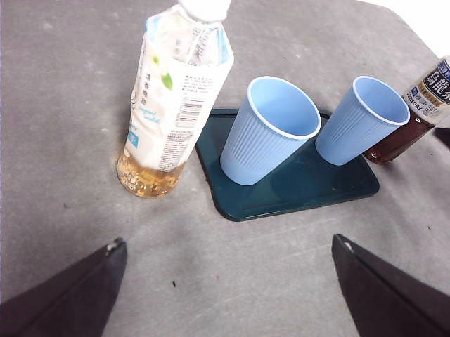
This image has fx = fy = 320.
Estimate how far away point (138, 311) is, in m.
0.270
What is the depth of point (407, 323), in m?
0.078
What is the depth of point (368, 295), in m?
0.095
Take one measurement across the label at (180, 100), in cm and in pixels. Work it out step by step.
True size: about 6.0 cm
Endpoints: (133, 89), (210, 108)
Apparent size = sqrt((210 - 133)^2 + (108 - 89)^2) = 79 px
